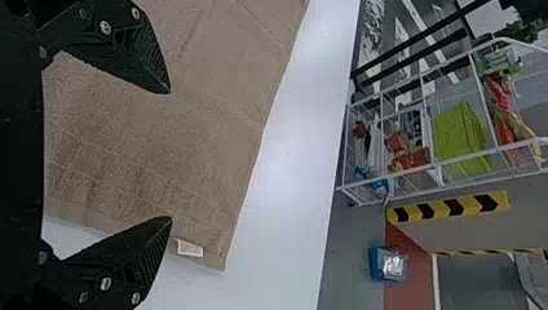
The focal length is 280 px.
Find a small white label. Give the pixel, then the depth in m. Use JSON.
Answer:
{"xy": [189, 248], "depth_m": 0.293}

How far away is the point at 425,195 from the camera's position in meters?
2.099

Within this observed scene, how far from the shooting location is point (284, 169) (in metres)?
0.438

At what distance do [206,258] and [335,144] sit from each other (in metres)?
0.342

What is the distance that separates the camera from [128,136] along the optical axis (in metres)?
0.293

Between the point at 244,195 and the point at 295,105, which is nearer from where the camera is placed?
the point at 244,195

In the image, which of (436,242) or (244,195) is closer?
(244,195)

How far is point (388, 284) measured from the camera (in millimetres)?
2023

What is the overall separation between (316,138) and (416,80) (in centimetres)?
191.4

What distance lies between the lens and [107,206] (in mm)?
262

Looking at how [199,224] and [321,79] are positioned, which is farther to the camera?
[321,79]

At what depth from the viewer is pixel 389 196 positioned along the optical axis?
72.07 inches

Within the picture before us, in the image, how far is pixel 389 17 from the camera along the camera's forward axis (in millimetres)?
4010

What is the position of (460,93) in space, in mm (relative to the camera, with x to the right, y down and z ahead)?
(1312, -433, 2001)

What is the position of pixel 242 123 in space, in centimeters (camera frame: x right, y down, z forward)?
(-5.2, -4.4, 40.7)

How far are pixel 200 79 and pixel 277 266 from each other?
0.892ft

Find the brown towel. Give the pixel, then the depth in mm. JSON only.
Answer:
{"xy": [149, 136], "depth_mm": 308}

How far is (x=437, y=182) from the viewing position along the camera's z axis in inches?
75.86

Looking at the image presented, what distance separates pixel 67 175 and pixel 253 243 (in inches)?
8.47

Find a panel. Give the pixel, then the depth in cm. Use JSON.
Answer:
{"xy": [453, 233], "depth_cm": 218.6}
